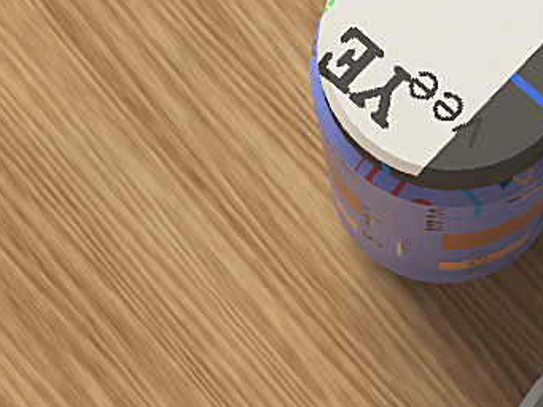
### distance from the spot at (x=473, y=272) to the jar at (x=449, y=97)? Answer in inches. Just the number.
5

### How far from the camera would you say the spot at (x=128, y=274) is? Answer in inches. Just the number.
23

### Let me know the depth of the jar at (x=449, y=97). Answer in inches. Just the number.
17

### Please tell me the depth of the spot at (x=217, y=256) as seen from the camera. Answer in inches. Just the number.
23

